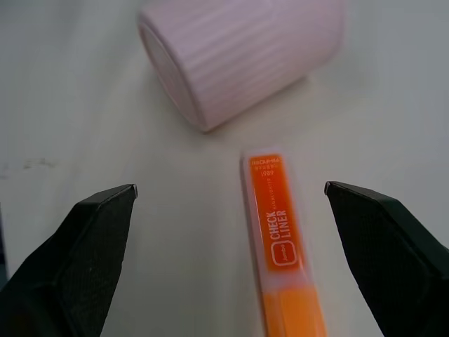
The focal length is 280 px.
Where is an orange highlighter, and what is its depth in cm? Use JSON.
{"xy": [292, 310], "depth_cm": 11.6}
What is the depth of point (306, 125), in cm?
16.7
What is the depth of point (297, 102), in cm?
17.4
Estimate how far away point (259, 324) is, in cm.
12.4
